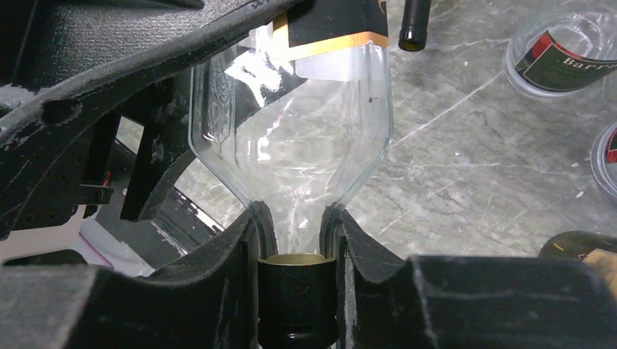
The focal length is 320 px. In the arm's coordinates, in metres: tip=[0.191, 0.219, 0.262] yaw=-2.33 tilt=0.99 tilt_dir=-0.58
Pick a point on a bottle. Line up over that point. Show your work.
Bottle: pixel (562, 49)
Where the gripper would land: (365, 206)
Offset right in the image ≈ 0.173 m
Offset up in the image ≈ 0.127 m
Image right, in the arm's axes = (cos(yaw), sin(yaw)) = (cos(-2.33), sin(-2.33)) = (-0.688, -0.725)
Image up, in the arm's axes = (-sin(yaw), cos(yaw)) = (0.725, -0.688)
Move = offset right × image right + offset up × image up = 0.173 × (-0.688, -0.725) + 0.127 × (0.725, -0.688) = (-0.027, -0.213) m
New position = tip + move = (0.191, 0.219) + (-0.027, -0.213) = (0.164, 0.006) m
Length of the move = √((-0.027)² + (-0.213)²) = 0.215 m
Already lined up (within 0.02 m)? 0.215 ≥ 0.02, so no
